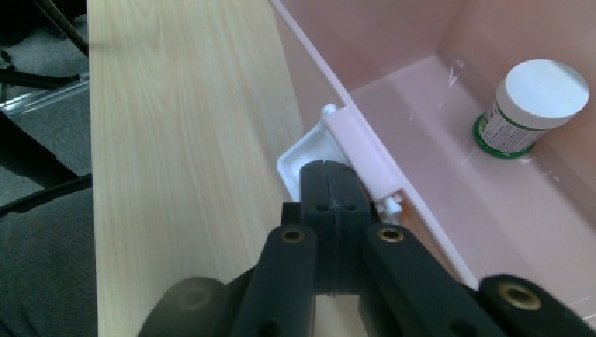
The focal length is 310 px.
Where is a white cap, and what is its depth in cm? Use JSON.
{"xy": [543, 94], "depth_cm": 16.9}
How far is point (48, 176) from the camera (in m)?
0.49
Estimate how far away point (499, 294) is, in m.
0.06
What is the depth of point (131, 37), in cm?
32.2
